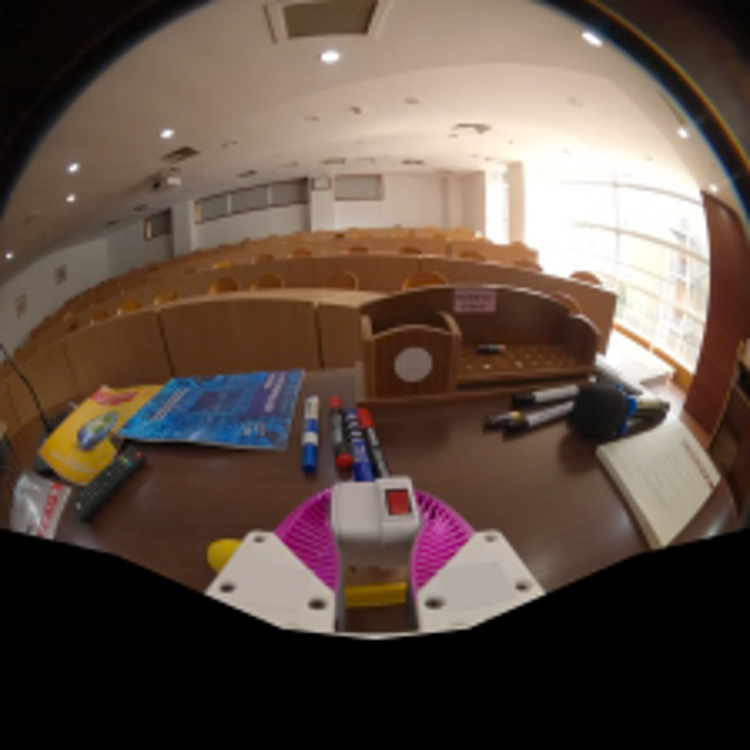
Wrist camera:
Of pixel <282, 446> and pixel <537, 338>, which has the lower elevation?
Pixel <282, 446>.
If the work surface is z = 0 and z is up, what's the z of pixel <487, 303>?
11.8 cm.
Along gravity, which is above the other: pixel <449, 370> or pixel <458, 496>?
Pixel <449, 370>.
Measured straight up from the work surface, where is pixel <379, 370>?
5.3 cm.
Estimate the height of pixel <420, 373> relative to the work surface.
4.7 cm.
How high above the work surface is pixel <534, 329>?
7.1 cm.
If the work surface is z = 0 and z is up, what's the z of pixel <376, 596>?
2.2 cm.
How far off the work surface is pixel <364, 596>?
2.3 cm.
